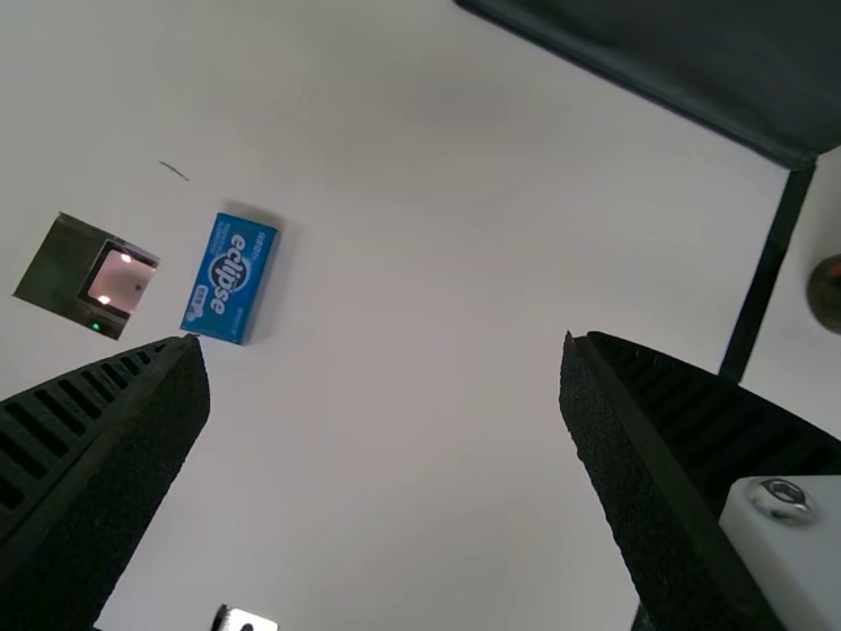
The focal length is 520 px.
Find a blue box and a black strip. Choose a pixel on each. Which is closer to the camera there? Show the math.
Blue box: pixel (238, 250), depth ≈ 32.2 cm
Black strip: pixel (757, 299), depth ≈ 37.9 cm
Compare the depths: 32.2 < 37.9
Closer to the camera: blue box
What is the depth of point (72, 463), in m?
0.072
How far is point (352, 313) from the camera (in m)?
0.348
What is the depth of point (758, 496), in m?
0.061
